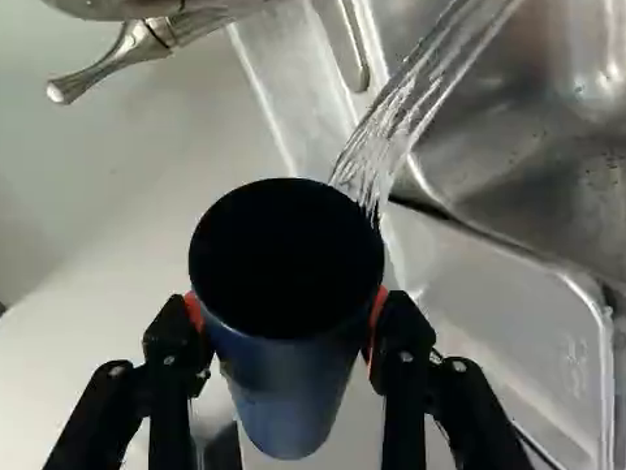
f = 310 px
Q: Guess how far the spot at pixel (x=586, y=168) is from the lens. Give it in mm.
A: 276
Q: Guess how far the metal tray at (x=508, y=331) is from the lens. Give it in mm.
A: 311
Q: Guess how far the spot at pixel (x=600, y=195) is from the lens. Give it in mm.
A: 248
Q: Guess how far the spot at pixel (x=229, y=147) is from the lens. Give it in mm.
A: 416
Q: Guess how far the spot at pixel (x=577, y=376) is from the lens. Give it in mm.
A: 258
